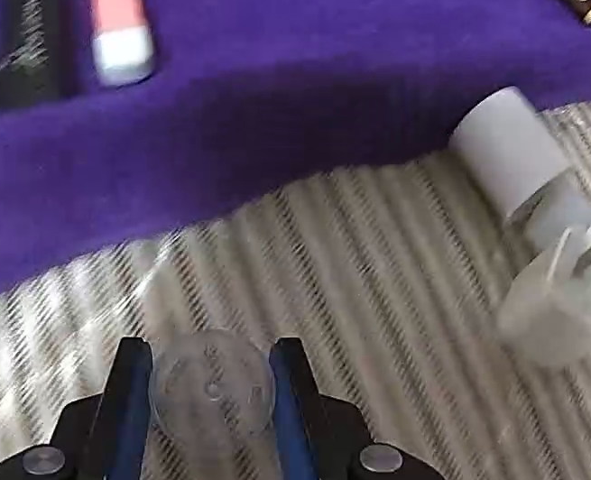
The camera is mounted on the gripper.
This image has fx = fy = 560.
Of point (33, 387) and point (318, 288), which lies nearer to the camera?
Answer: point (33, 387)
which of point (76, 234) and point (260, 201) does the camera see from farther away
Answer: point (260, 201)
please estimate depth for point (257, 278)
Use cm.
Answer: 14.5 cm
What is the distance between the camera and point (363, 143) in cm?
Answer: 15.5 cm
